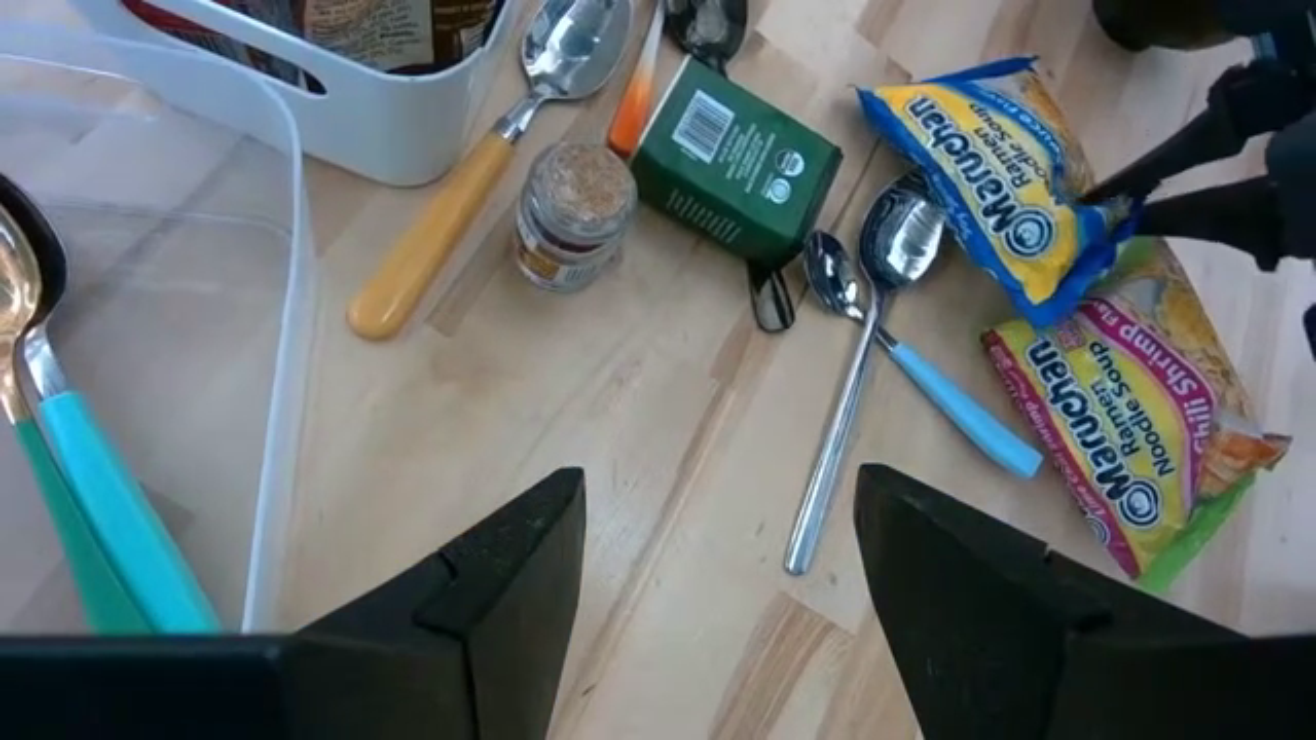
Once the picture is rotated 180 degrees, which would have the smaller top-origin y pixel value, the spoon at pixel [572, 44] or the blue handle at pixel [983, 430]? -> the blue handle
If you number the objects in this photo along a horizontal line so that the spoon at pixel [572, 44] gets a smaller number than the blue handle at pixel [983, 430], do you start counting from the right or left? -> left
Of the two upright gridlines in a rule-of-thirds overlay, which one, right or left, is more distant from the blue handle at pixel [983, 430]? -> left
